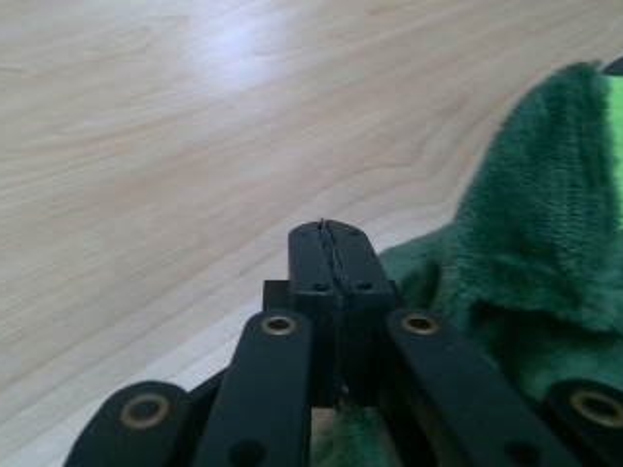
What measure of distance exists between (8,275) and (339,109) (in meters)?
0.174

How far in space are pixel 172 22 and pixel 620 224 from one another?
24.4 cm

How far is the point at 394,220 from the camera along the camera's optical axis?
19.8 cm

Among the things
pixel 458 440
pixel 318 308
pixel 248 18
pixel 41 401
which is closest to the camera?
pixel 458 440

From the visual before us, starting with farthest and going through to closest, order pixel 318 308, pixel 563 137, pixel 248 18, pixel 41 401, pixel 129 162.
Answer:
pixel 248 18 > pixel 129 162 > pixel 41 401 > pixel 563 137 > pixel 318 308

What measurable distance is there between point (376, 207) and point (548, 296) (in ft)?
0.387

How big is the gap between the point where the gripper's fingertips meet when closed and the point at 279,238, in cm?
7.2

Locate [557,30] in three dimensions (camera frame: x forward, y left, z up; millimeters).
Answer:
(303, -169, 140)

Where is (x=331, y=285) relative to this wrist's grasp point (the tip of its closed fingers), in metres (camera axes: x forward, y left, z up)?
(-0.031, -0.003, -0.003)

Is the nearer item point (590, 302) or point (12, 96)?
point (590, 302)

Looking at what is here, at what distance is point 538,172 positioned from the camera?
0.109m

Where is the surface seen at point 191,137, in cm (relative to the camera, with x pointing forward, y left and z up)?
(20.4, 5.9, 4.8)

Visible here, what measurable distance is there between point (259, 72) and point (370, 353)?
7.69 inches

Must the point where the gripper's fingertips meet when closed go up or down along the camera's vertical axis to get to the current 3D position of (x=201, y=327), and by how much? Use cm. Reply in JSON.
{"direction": "down", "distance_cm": 3.0}

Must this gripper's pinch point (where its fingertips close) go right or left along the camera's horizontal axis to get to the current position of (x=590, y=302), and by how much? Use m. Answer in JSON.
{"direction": "right", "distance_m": 0.053}

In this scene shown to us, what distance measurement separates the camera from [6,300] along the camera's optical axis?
14.9 cm

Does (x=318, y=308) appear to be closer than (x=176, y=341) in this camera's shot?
Yes

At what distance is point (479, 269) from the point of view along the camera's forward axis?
0.289ft

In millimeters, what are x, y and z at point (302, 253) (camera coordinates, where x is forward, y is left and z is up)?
(92, 2, -4)

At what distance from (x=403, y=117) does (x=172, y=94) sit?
4.92 inches

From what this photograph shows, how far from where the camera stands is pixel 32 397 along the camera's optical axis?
0.443 ft

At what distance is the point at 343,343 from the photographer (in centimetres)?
8.1

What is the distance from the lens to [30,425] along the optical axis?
0.131 m

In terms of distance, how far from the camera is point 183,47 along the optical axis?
236 mm

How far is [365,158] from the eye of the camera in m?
0.214

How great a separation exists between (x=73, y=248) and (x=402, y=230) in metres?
0.142

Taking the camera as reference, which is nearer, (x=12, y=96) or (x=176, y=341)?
(x=176, y=341)
